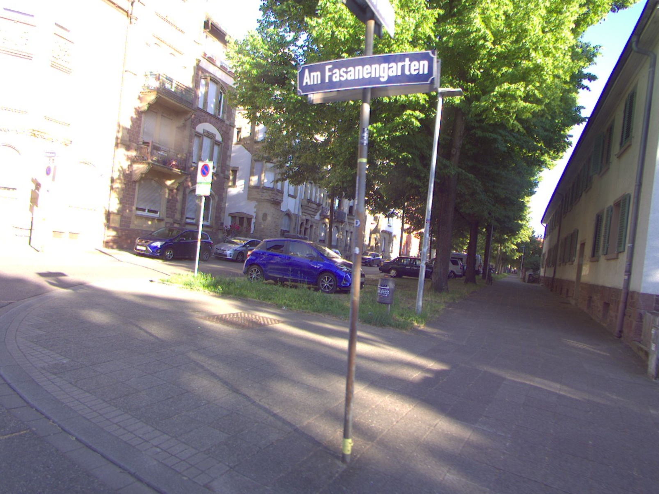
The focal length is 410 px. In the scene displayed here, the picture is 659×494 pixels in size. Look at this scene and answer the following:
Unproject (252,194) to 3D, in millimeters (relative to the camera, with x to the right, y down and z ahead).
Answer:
(-6280, -4169, 33873)

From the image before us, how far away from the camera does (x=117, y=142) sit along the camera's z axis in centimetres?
2105

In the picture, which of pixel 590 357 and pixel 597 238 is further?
pixel 597 238

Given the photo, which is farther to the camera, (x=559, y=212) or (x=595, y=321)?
(x=559, y=212)

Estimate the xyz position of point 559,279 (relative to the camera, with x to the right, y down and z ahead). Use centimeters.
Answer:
(1307, 180, 2244)

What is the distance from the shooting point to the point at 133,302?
788cm

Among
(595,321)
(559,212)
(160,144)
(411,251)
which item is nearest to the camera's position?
(595,321)

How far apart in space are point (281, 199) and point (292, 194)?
287cm

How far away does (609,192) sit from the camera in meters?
11.9

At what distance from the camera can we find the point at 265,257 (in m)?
12.8

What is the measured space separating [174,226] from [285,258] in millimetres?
14575

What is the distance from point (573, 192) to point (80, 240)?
24.6m

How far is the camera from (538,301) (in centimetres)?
1582

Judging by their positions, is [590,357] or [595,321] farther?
[595,321]

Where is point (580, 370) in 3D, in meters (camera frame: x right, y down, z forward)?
(3.72, 1.76, 5.80)

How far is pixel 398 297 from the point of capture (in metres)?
11.0

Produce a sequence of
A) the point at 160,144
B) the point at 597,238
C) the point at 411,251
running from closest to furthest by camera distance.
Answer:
1. the point at 597,238
2. the point at 160,144
3. the point at 411,251

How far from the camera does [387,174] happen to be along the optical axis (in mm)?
12979

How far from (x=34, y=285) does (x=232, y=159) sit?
27.6 m

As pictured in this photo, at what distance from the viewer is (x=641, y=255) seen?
8.13 metres

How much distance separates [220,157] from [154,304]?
71.6 feet

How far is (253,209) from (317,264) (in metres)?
23.1

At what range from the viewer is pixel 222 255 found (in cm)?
2421
